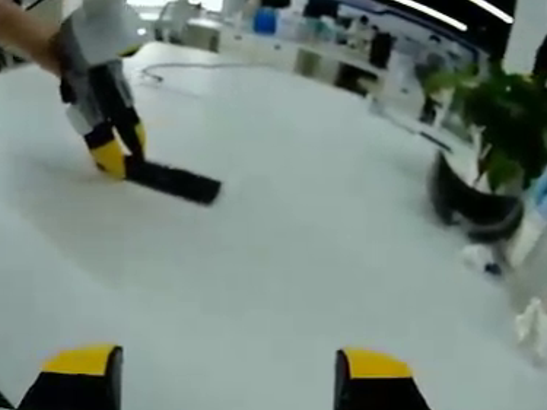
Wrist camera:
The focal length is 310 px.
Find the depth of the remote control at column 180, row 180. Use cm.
approximately 33.5 centimeters
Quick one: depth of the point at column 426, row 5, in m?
approximately 3.833 meters
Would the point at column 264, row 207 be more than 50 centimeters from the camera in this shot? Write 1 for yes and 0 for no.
0
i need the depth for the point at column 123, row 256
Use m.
approximately 0.234 meters
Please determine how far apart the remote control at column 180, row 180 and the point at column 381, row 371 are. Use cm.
approximately 29.4 centimeters
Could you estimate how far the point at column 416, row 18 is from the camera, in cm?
approximately 400.8 centimeters
